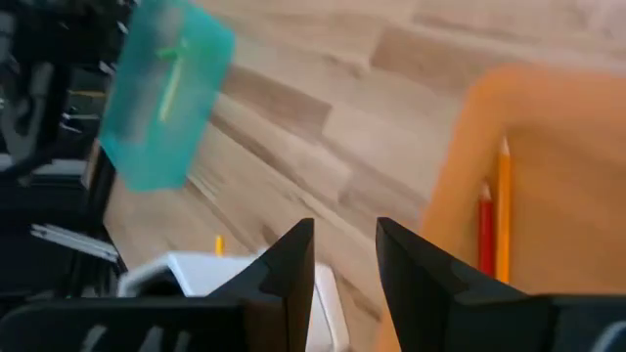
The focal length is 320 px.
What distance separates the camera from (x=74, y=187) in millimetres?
683

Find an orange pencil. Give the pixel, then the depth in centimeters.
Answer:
(504, 207), 20.1 centimeters

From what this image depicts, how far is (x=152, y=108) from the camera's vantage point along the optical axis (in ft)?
1.773

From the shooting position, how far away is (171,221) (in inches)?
18.82

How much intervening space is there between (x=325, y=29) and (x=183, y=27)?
0.290 m

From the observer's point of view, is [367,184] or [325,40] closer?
[367,184]

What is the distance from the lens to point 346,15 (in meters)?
0.307

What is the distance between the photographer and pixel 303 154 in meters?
0.325

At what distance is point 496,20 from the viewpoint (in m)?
0.223

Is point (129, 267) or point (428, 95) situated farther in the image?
point (129, 267)

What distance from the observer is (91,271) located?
2.268ft

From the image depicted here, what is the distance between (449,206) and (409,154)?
59 millimetres

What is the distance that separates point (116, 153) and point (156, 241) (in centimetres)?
15.2

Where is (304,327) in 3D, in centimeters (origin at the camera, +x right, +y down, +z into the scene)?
(-0.4, 3.9, 8.2)

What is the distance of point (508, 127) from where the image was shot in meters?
0.210

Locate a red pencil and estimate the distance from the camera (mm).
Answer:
(487,228), 206 mm

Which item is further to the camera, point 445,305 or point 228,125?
point 228,125

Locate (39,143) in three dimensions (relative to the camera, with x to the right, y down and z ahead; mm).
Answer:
(-783, -91, 875)

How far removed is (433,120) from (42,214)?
0.699 metres
